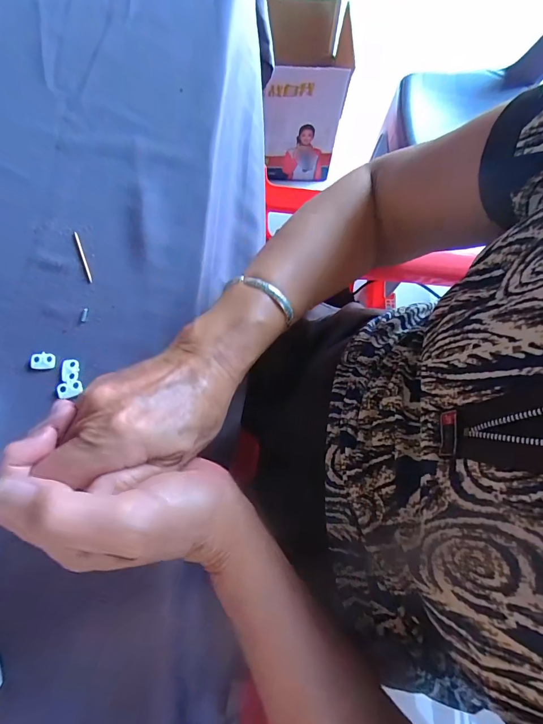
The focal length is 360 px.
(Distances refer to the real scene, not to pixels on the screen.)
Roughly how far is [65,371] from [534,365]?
0.317 metres

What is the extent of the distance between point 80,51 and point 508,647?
616 mm

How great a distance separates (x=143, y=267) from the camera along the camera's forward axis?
33.4 centimetres

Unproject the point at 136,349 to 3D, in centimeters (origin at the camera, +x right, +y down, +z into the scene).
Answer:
(-11.5, -1.0, 31.1)

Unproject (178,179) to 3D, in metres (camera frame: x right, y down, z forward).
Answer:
(-0.092, -0.181, 0.362)

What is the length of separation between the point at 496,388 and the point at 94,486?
0.675 feet

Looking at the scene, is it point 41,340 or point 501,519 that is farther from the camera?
point 41,340

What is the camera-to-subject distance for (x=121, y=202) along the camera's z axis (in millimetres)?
353

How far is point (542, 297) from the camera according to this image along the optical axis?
176 mm

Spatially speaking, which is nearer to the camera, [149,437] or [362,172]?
[149,437]

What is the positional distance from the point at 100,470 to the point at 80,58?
468mm

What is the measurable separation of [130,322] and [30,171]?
0.641ft

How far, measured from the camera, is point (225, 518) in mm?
194

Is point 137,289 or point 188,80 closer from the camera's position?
point 137,289

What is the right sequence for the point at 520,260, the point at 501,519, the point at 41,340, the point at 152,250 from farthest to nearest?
1. the point at 152,250
2. the point at 41,340
3. the point at 520,260
4. the point at 501,519

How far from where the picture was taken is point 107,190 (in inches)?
14.05

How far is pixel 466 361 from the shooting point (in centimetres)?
20.7

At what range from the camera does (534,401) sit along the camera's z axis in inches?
6.64

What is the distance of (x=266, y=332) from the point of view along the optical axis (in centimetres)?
25.4

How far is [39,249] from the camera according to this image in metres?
0.335

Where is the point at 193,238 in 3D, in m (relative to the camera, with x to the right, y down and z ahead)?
(-0.074, -0.116, 0.344)

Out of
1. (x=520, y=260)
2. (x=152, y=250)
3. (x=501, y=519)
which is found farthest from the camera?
(x=152, y=250)

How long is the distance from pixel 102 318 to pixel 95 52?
0.326 m
